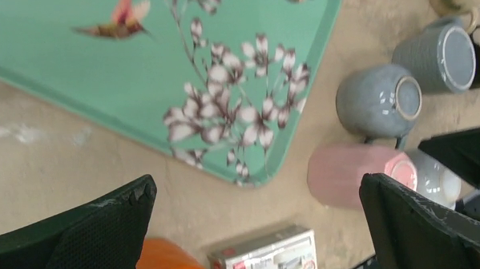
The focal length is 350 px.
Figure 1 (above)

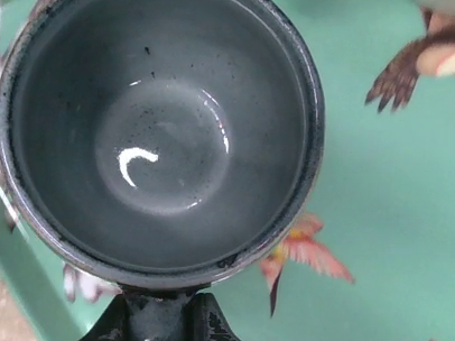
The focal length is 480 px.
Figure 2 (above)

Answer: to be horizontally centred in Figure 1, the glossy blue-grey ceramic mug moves left.
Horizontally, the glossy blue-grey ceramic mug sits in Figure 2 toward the left.
